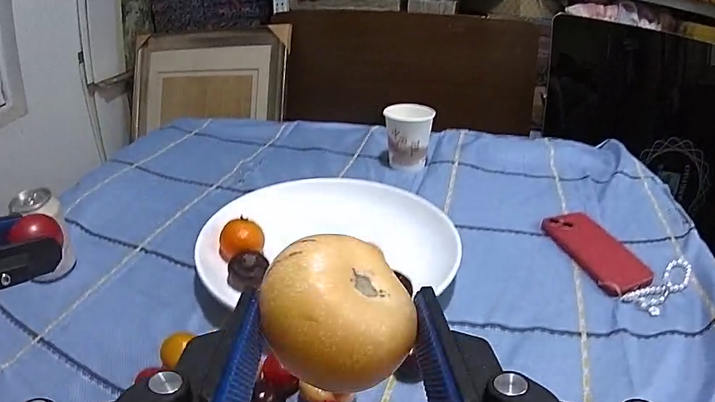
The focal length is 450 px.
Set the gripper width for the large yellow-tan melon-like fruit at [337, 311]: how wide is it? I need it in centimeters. 3.6 cm
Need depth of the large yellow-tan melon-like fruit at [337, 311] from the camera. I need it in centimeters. 9.8 cm
